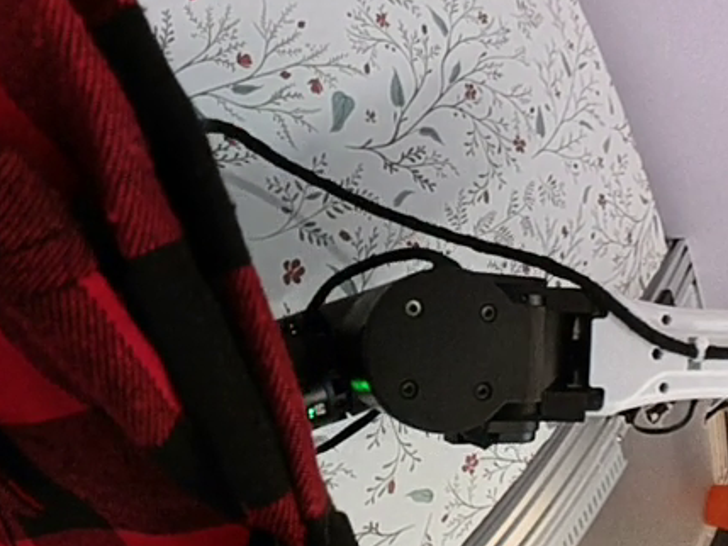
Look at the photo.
Estimate the distance that separates the surface at (x=669, y=131) and the surface at (x=29, y=200).
Answer: Best guess: 81.7 centimeters.
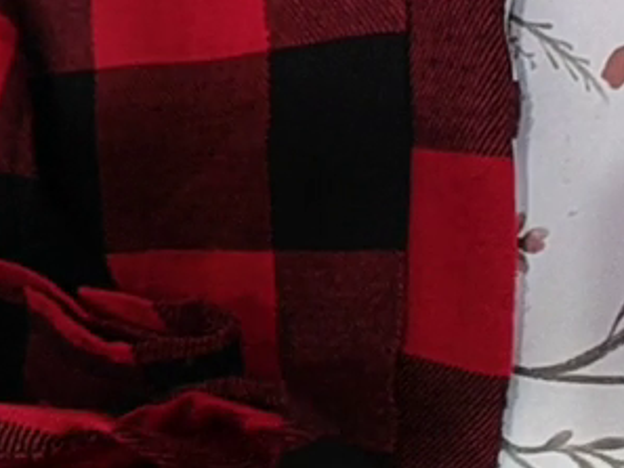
Estimate the distance that separates the surface at (x=473, y=393) and the surface at (x=78, y=338).
Answer: Best guess: 7.6 centimeters.
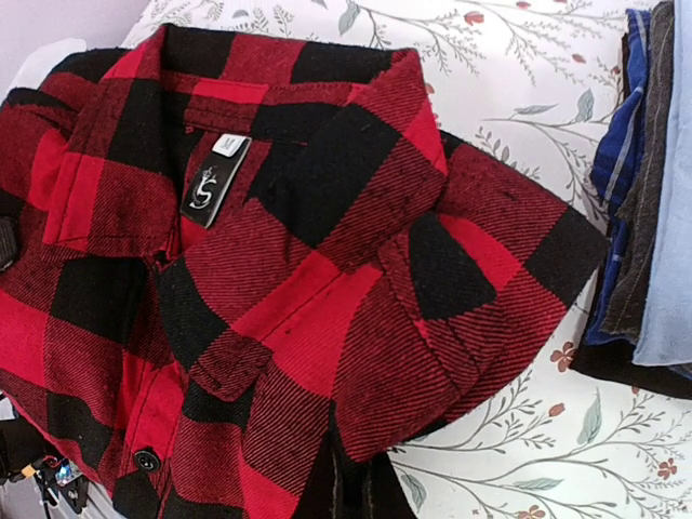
Estimate the distance that separates the surface at (x=639, y=53) and the surface at (x=275, y=456).
Answer: Best guess: 25.4 centimeters.
